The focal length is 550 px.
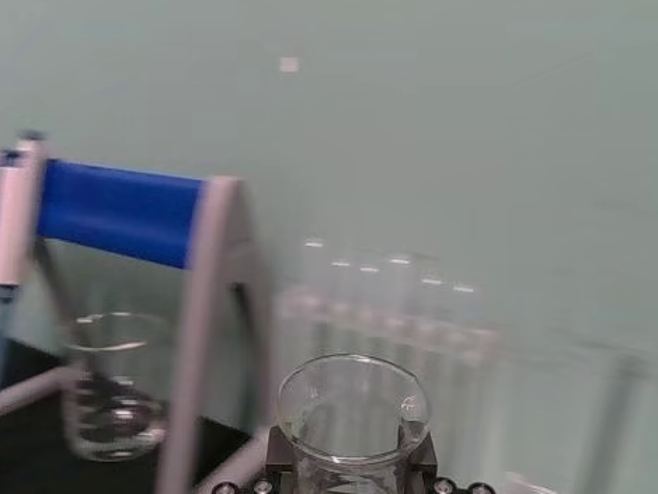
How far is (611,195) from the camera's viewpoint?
357 mm

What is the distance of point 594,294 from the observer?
37.2 cm

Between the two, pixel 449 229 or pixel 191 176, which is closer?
pixel 449 229

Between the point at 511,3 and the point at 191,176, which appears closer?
the point at 511,3

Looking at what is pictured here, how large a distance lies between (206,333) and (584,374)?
0.886ft

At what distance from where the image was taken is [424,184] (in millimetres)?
419

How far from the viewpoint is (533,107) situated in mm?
370

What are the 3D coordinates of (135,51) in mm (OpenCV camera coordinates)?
(-188, -190, 539)

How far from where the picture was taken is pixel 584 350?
0.38m

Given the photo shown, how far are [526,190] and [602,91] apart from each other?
75mm

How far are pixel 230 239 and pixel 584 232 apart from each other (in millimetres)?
245

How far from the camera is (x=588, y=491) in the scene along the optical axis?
1.300ft

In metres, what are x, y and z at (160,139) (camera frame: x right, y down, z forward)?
(-0.166, -0.105, 0.545)

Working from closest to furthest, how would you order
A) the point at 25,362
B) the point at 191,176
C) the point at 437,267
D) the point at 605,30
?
1. the point at 605,30
2. the point at 437,267
3. the point at 191,176
4. the point at 25,362

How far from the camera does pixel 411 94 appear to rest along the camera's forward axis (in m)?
0.41

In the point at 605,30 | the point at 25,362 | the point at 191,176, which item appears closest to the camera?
the point at 605,30

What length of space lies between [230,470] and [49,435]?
0.20 metres

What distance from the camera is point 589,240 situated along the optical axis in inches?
14.49

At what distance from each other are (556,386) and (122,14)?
0.51 metres

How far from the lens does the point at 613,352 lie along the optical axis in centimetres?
37.3

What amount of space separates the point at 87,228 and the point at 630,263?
0.42 meters

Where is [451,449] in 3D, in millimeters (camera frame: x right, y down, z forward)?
(99, 165, 443)

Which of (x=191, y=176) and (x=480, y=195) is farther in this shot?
(x=191, y=176)
